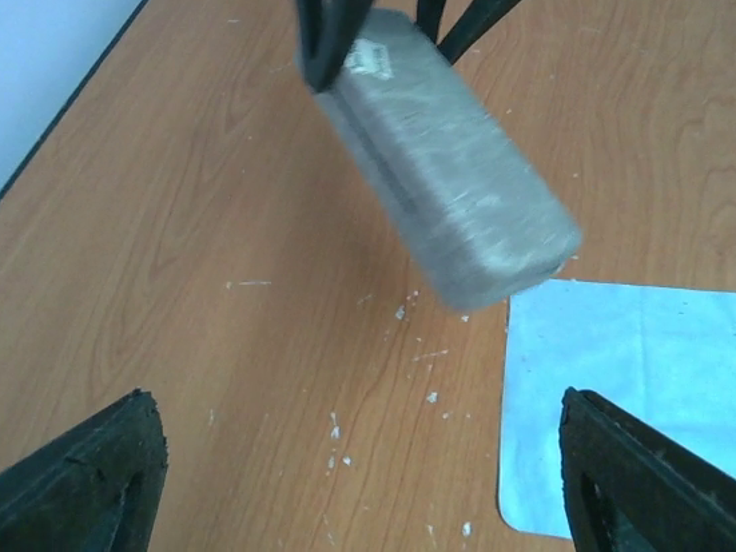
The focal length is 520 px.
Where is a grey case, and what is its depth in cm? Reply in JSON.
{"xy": [480, 221], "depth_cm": 19.7}
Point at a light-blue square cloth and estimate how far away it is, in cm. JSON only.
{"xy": [681, 358], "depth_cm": 28.2}
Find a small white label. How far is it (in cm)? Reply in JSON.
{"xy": [366, 58], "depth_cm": 23.3}
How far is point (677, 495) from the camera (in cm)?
6.2
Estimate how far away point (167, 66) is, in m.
0.52
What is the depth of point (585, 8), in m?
0.44
